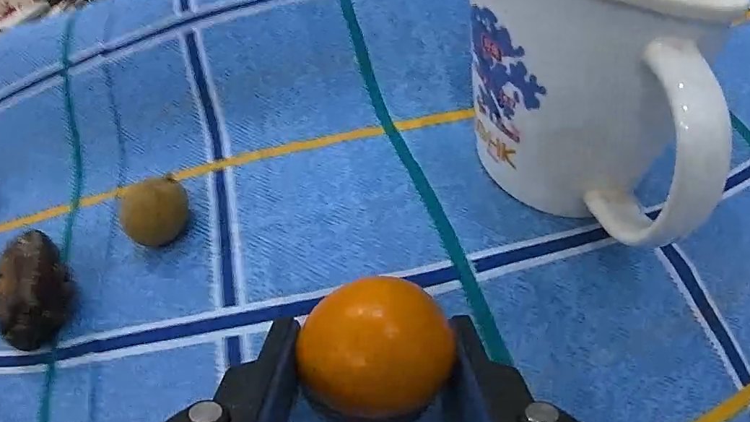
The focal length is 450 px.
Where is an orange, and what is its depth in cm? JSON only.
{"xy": [373, 347], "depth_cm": 9.4}
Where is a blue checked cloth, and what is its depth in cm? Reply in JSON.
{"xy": [233, 60], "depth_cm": 19.8}
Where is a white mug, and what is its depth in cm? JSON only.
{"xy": [598, 17], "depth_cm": 9.2}
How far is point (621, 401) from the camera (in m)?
0.109
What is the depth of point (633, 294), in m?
0.133
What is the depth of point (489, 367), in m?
0.091
